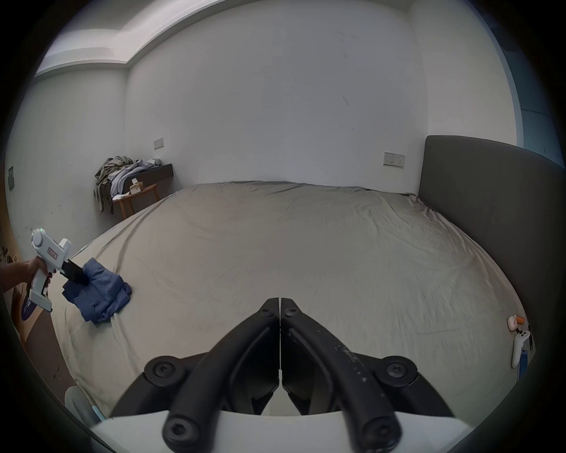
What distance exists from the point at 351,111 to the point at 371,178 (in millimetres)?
512

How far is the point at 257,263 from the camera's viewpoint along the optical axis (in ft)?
1.47

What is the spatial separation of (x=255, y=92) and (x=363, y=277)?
4.402ft

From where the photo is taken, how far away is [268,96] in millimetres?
980

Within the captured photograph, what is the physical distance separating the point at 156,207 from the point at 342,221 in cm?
113.1

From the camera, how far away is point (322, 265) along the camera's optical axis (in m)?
0.44

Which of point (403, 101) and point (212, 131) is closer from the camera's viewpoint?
point (403, 101)

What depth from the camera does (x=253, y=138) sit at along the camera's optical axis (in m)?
1.15

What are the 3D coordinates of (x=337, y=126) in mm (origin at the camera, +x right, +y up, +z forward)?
(375, 699, 994)

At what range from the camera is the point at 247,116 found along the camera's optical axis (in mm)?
1074

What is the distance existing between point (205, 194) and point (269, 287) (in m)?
0.95

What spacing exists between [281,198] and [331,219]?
356 millimetres

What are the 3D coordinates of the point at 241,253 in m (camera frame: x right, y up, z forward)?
(-0.125, -0.079, 0.491)

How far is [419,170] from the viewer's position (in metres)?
0.96

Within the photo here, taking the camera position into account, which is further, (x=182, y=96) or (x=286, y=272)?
(x=182, y=96)

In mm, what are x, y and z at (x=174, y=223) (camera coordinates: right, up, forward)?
(-514, 14, 681)

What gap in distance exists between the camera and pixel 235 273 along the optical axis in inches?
16.24

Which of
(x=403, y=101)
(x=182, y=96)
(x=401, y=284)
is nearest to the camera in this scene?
(x=401, y=284)

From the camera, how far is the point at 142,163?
3.410 ft

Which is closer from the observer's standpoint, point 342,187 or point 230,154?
point 342,187

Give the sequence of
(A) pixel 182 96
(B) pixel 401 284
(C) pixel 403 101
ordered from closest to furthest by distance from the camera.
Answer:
(B) pixel 401 284 → (C) pixel 403 101 → (A) pixel 182 96

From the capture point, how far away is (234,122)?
1.11 metres

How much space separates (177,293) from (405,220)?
3.032 ft
